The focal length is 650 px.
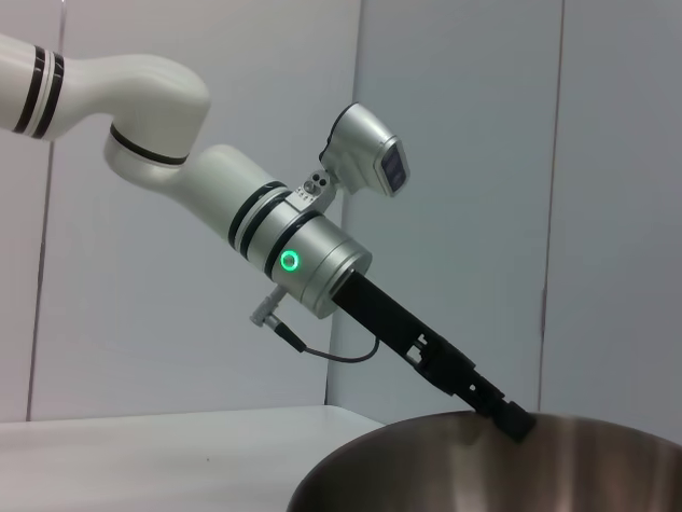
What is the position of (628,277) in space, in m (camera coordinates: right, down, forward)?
(0.268, 0.020, 0.609)

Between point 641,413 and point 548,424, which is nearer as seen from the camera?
point 548,424

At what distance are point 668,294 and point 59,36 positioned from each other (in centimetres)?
70.0

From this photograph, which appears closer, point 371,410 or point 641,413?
point 641,413

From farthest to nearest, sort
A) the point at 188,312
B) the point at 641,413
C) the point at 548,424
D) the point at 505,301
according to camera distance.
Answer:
the point at 188,312
the point at 505,301
the point at 641,413
the point at 548,424

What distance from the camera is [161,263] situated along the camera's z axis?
84.5cm

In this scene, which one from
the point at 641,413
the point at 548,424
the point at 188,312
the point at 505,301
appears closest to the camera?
the point at 548,424

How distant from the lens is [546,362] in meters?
0.677

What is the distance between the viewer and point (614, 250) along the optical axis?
2.044ft

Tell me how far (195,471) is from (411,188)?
0.456m

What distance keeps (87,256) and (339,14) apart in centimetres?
51.5

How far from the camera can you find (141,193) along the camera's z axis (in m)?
0.827

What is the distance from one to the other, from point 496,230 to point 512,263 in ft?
0.154

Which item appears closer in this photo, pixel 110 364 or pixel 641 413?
pixel 641 413

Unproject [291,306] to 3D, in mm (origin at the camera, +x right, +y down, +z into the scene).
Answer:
(-73, 74, 954)

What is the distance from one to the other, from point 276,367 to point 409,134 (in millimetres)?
382

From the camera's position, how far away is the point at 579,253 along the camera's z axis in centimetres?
65.5

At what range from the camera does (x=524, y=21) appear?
74.6 cm

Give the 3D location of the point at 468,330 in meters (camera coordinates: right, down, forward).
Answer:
(0.151, 0.088, 0.773)

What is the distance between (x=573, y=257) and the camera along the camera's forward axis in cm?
66.1

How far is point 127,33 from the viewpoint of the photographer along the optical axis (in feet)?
2.648

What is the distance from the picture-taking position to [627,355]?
1.977 ft

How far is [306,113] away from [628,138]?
1.578 ft
